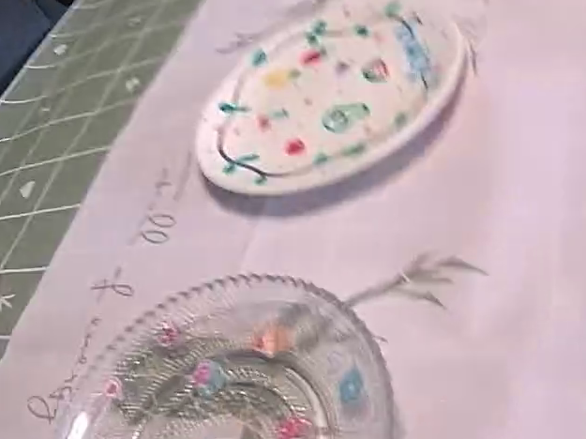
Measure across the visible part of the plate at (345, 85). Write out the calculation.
Actual size ≈ 14.7 cm
Edge pixels: (198, 161), (459, 32)
Apparent size = √((459 − 198)² + (161 − 32)²) = 291 px
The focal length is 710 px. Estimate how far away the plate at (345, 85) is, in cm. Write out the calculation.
Distance from the camera = focal length × actual size ÷ apparent size = 710 × 14.7 ÷ 291 = 35.9 cm
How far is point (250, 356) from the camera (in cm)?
27.2
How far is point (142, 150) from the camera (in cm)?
41.5
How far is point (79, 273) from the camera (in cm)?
36.9
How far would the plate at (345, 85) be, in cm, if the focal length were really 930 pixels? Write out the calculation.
Distance from the camera = focal length × actual size ÷ apparent size = 930 × 14.7 ÷ 291 = 47.0 cm
